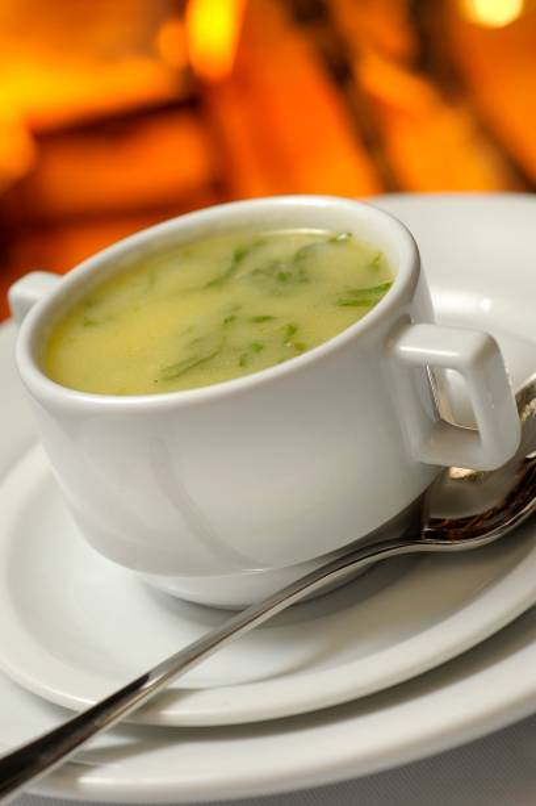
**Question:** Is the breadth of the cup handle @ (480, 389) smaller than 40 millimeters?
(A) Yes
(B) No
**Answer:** (A) Yes

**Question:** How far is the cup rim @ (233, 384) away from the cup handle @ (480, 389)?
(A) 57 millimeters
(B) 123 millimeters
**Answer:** (A) 57 millimeters

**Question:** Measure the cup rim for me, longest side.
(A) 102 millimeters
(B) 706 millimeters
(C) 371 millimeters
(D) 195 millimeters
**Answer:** (A) 102 millimeters

